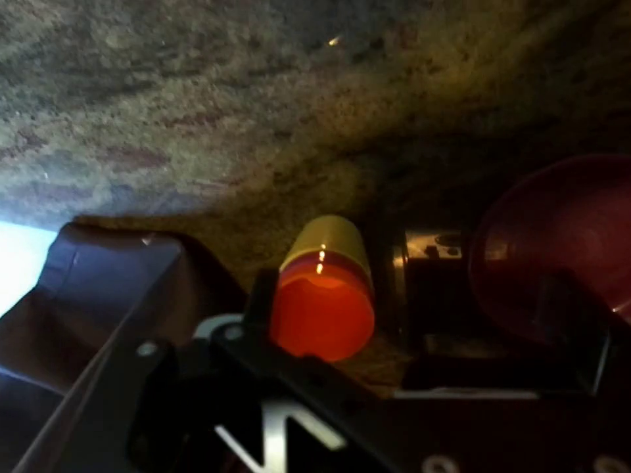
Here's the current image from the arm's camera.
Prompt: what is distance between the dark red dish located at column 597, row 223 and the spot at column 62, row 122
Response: I'd say 468mm.

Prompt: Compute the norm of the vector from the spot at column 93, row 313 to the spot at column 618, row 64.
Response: My estimate is 503mm.

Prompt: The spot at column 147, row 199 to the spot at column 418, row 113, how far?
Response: My estimate is 254mm.

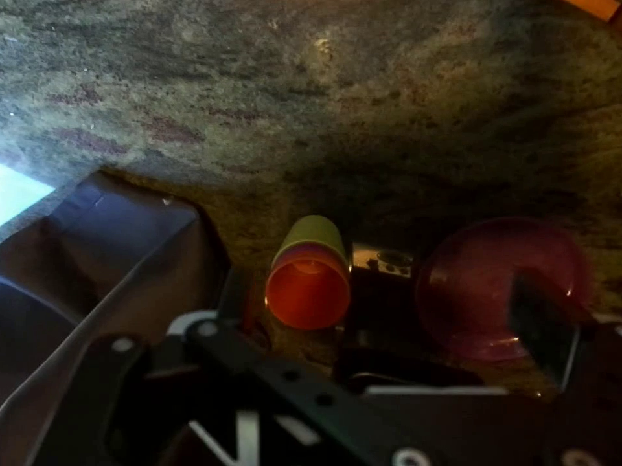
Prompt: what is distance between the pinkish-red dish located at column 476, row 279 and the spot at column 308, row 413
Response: I'd say 504mm.

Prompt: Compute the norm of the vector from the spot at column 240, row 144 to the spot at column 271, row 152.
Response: My estimate is 33mm.

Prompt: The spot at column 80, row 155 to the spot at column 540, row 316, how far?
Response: My estimate is 507mm.

